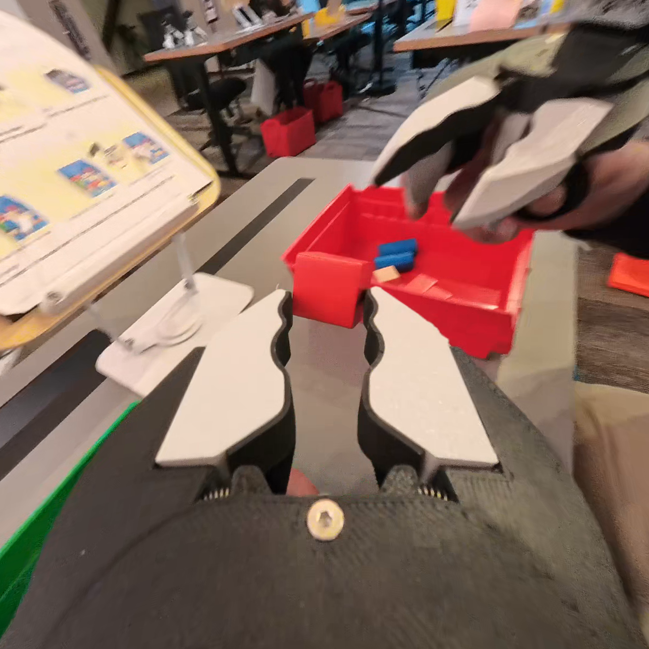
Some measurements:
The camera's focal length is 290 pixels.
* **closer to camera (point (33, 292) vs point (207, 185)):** point (33, 292)
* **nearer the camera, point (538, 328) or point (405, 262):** point (538, 328)
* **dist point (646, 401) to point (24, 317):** 68.0cm
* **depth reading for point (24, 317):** 28.6cm
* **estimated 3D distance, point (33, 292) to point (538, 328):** 57.3cm
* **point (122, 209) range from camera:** 35.1cm
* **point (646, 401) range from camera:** 34.7cm
